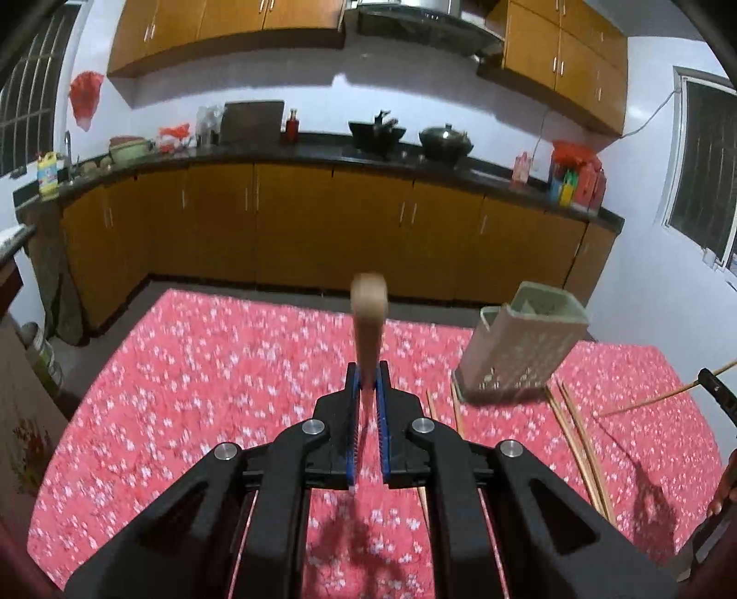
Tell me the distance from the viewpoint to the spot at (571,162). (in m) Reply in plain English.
The spot at (571,162) sits 1.476 metres from the camera.
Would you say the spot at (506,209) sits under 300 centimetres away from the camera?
Yes.
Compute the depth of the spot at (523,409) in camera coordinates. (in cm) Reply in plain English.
From where the picture was taken, the spot at (523,409) is about 32.0 centimetres away.
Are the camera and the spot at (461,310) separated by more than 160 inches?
No.
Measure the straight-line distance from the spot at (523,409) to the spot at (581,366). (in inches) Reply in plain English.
distance from the spot at (523,409) to the spot at (581,366) is roughly 8.1 inches
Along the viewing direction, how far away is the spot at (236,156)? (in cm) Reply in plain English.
The spot at (236,156) appears at a camera distance of 112.5 centimetres.
